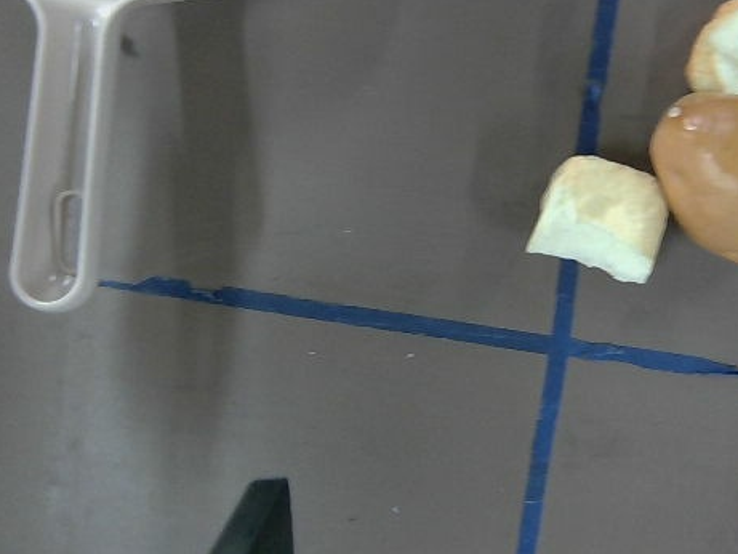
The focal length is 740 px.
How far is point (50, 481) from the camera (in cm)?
39.1
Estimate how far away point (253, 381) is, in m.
0.377
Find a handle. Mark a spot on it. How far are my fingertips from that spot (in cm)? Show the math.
Where the fingertips would meet: at (511, 492), depth ≈ 16.0 cm
Handle: at (53, 271), depth ≈ 32.8 cm
Forward = object depth - fingertip depth = 32.8 - 16.0 = 16.8 cm
Right of the fingertips ≈ -18.9 cm
Down from the fingertips ≈ -3.7 cm
Straight-line distance = √(forward² + right² + down²) = √(16.8² + (-18.9)² + (-3.7)²) = 25.6 cm
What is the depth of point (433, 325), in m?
0.368
